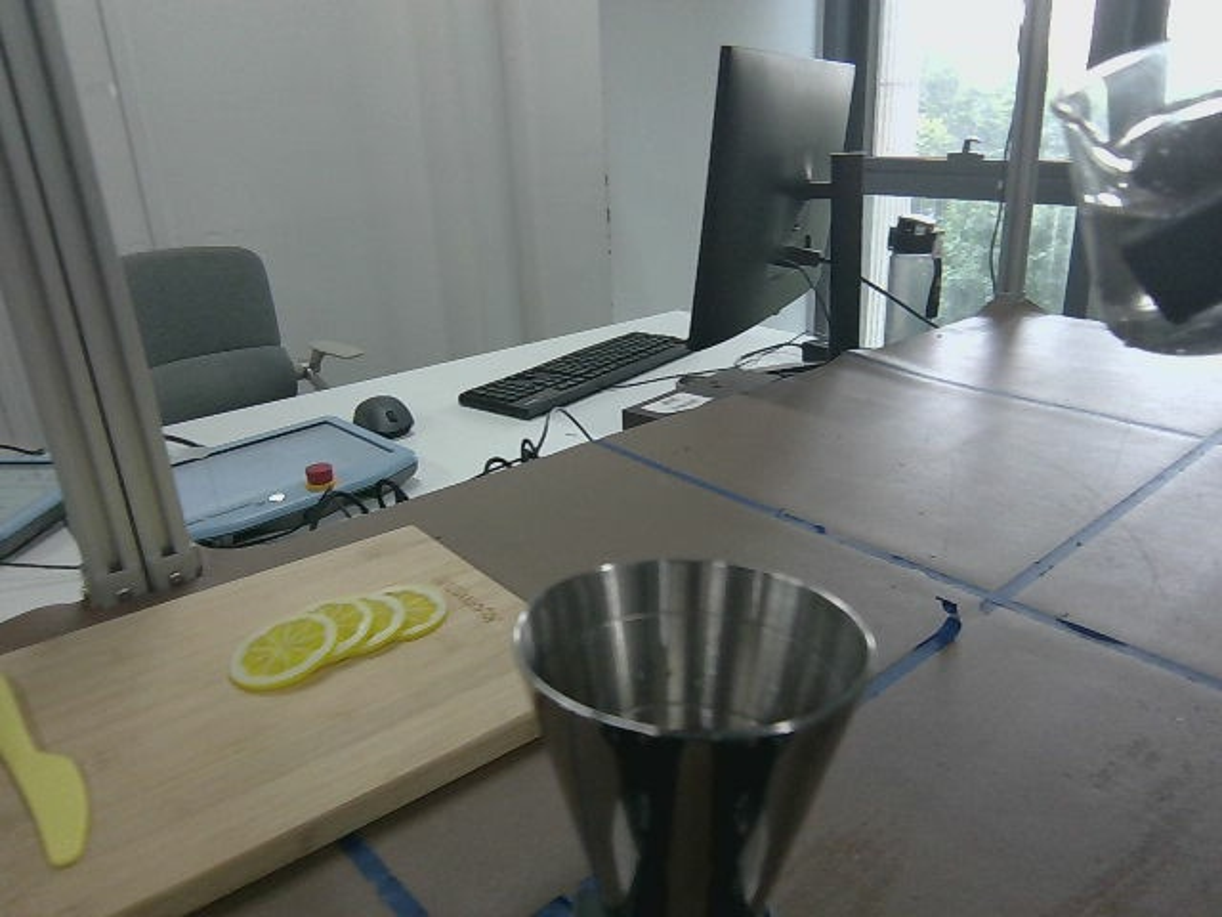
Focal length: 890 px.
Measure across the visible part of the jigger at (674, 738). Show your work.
True span: about 3.7 cm
Endpoints: (545, 738), (839, 738)
Apparent span = 839 - 545 = 294 px
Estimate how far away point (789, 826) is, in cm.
11.3
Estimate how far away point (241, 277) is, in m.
2.114
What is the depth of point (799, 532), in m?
0.656
